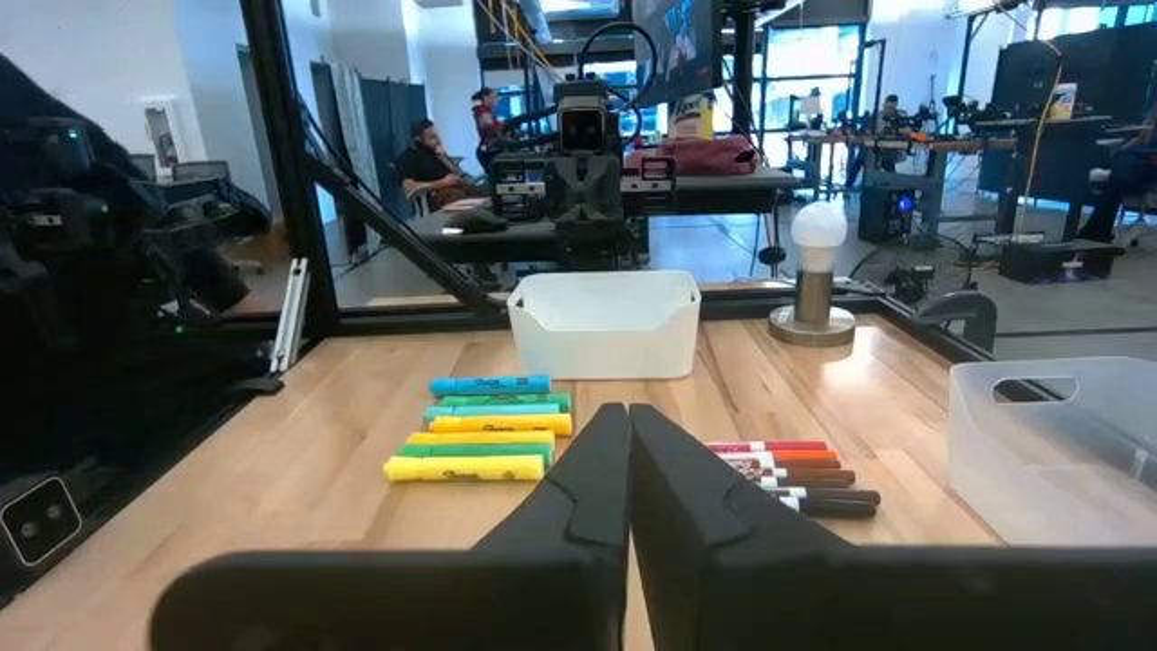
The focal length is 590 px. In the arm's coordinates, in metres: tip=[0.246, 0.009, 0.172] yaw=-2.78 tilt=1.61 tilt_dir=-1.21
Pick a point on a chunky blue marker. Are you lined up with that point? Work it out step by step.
Chunky blue marker: at (516, 382)
Going straight down, the gripper lands: below the image
Gap right in the image ≈ -0.071 m
Gap up in the image ≈ 0.411 m
Image right, in the arm's axes = (cos(yaw), sin(yaw)) = (cos(-2.78), sin(-2.78)) = (-0.935, -0.354)
Image up, in the arm's axes = (-sin(yaw), cos(yaw)) = (0.354, -0.935)
Move = gap right × image right + gap up × image up = -0.071 × (-0.935, -0.354) + 0.411 × (0.354, -0.935) = (0.212, -0.359) m
Target = tip + move = (0.246, 0.009) + (0.212, -0.359) = (0.458, -0.350) m
Length of the move = √(0.212² + (-0.359)²) = 0.417 m
Lined up (within 0.02 m)? 0.417 ≥ 0.02, so no
